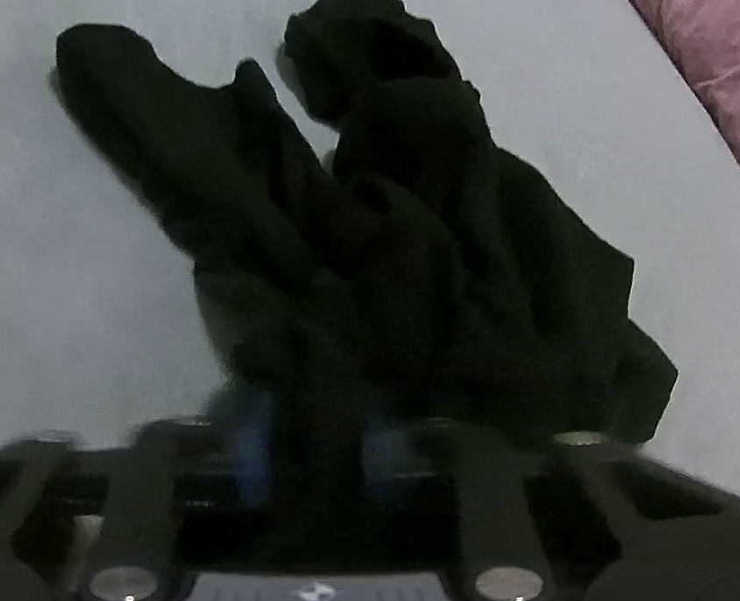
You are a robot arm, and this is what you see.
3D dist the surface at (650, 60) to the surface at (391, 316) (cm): 63.3
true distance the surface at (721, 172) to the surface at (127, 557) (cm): 66.5
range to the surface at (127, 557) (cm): 6.5
